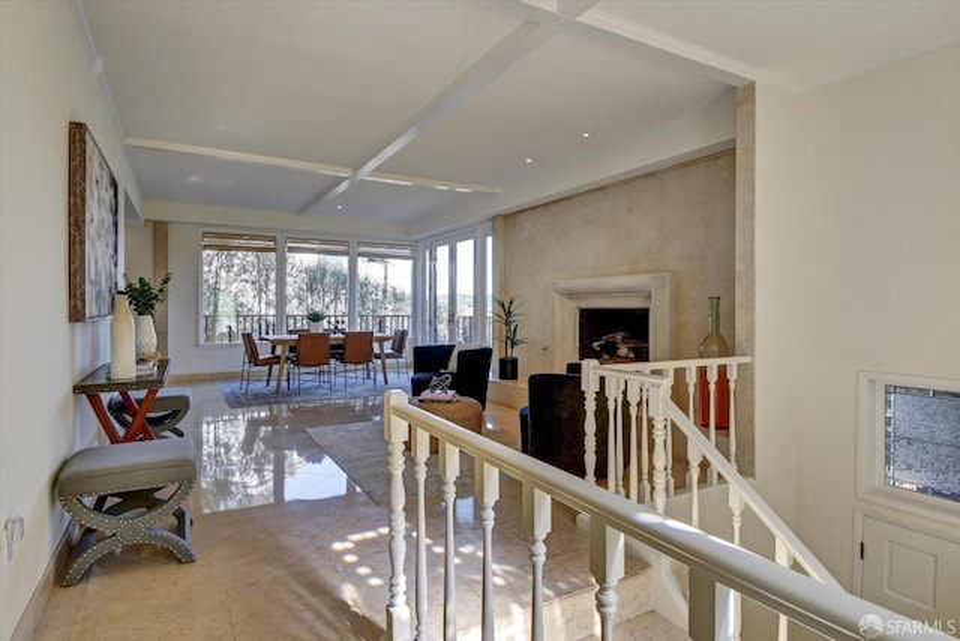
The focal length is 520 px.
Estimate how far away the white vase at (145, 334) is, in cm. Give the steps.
Edge pixels: (145, 315), (147, 359)
Real span: about 31.3 cm
Span in pixels = sqrt((147 - 145)^2 + (359 - 315)^2) = 44 px
Distance = focal length * real span / span in pixels = 520 * 31.3 / 44 = 369.9 cm
